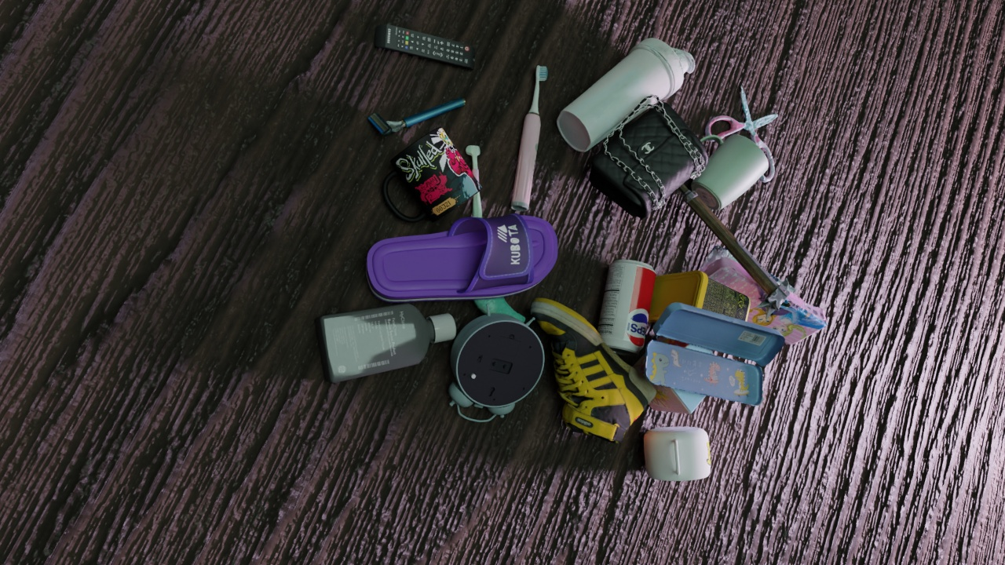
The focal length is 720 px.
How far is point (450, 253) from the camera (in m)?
0.90
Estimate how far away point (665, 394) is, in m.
1.04
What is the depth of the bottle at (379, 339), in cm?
92.9
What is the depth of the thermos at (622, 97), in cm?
109.0
